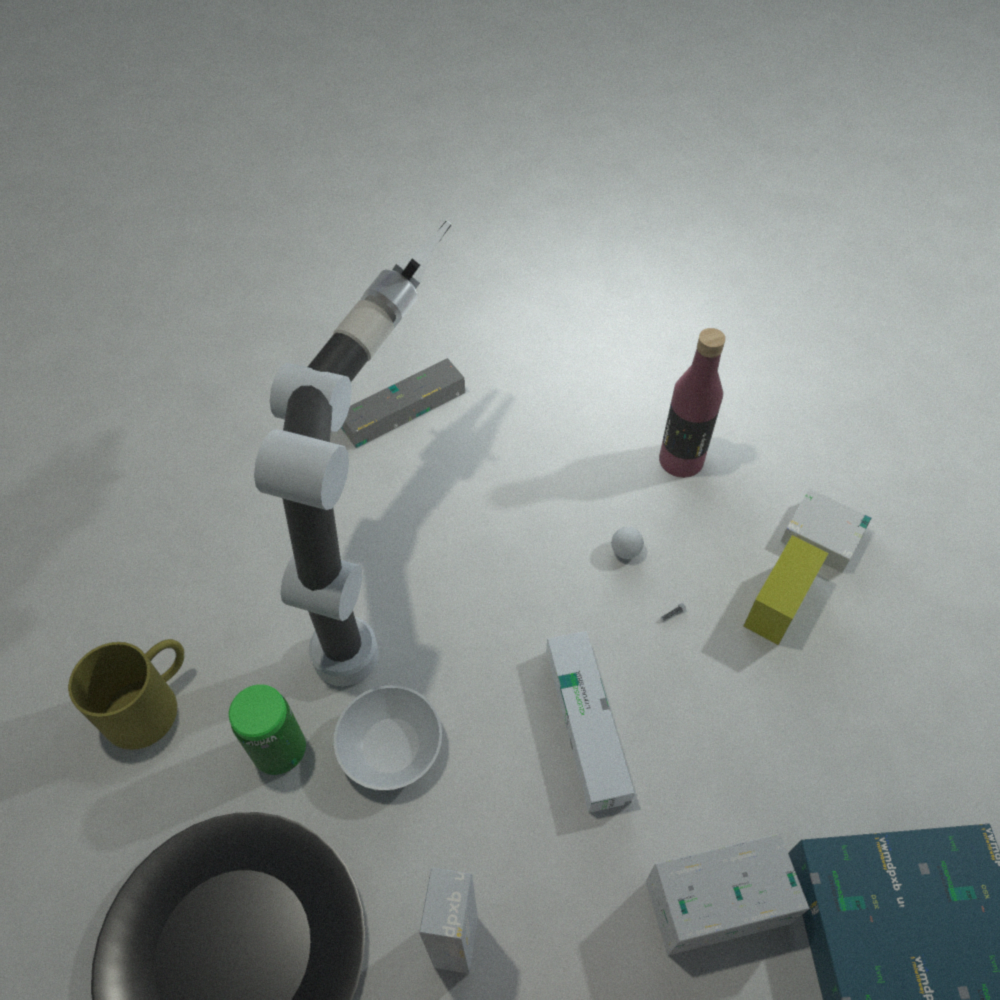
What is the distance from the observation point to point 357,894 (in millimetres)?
935

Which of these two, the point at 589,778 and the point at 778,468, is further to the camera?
the point at 778,468

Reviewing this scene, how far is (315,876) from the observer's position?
951 mm

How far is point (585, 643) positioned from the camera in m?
1.067

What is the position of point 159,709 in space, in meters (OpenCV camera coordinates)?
(-0.367, 0.226, 1.015)

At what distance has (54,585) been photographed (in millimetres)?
1156

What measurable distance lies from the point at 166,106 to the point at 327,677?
3.944ft

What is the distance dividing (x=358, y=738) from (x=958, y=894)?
61.8 cm

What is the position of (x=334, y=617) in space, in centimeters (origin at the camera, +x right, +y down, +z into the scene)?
(-16.6, 11.8, 94.3)

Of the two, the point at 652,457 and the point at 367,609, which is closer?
the point at 367,609

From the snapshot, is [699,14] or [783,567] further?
[699,14]

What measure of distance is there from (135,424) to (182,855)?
23.72 inches

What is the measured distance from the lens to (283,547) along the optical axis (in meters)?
1.184

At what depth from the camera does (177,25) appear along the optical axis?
6.142ft

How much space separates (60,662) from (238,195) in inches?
33.41

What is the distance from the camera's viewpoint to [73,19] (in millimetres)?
1888

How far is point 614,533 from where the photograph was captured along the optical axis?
116.0 centimetres

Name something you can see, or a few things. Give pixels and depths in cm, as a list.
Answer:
- bowl (387, 737): 104.0 cm
- box (725, 893): 87.8 cm
